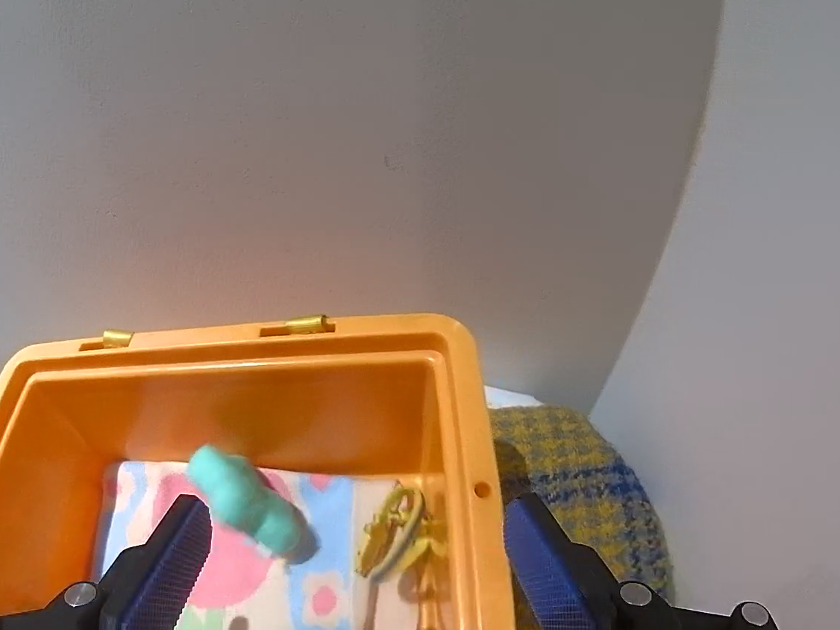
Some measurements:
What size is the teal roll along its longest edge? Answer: Approximately 10.1 centimeters
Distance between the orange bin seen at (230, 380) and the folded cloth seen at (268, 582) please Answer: Approximately 13.4 centimeters
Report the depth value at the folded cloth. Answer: Approximately 27.3 centimeters
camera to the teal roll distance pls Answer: Approximately 26.6 centimeters
